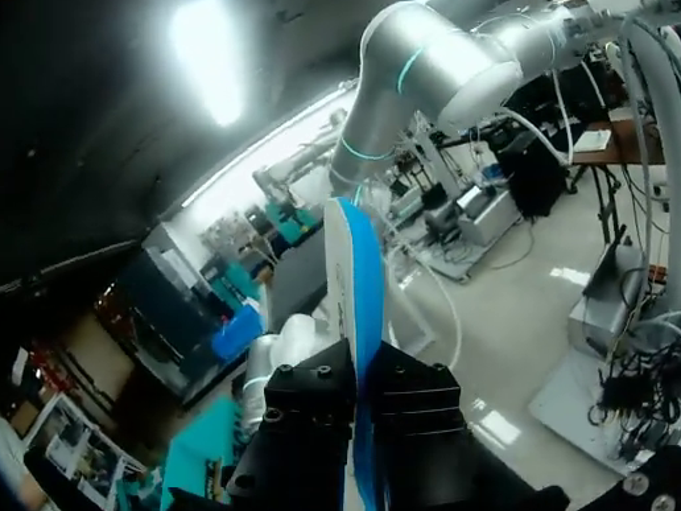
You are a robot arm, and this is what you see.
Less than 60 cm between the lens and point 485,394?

No.

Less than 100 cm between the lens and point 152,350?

No.

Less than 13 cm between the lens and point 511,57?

No.

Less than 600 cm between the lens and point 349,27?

Yes.

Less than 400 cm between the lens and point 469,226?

Yes.

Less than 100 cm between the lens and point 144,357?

No.

